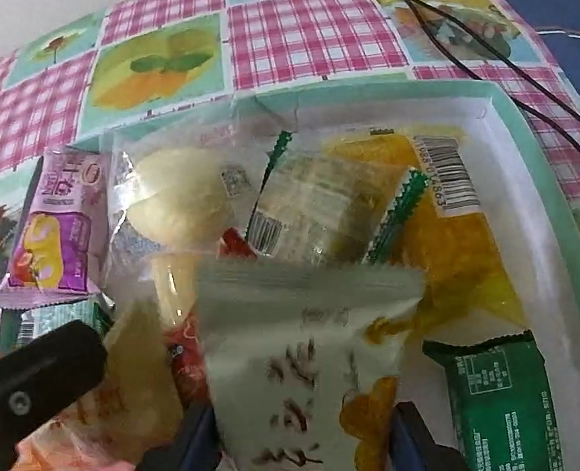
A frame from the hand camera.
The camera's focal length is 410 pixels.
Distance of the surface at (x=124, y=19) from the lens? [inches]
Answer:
13.7
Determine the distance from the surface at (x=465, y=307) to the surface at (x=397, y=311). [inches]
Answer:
2.3
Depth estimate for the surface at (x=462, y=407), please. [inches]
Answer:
5.3
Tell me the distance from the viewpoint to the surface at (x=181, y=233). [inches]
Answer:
7.1
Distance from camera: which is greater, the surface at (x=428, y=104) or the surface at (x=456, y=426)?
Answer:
surface at (x=428, y=104)
